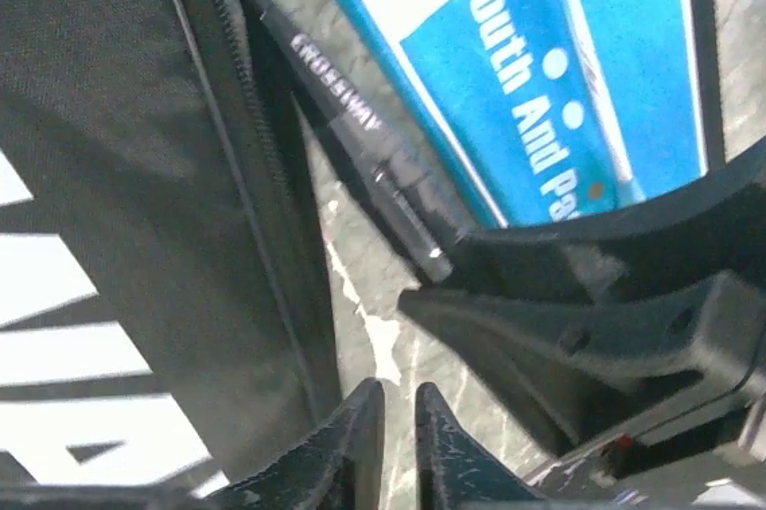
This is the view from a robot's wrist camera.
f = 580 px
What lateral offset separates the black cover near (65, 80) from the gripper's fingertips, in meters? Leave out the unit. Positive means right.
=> -0.107
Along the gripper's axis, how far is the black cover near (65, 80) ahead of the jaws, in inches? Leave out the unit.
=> 3.6
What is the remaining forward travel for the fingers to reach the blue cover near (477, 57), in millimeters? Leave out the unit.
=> 149
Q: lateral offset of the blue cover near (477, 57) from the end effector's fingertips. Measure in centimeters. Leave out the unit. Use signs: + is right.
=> +2.7
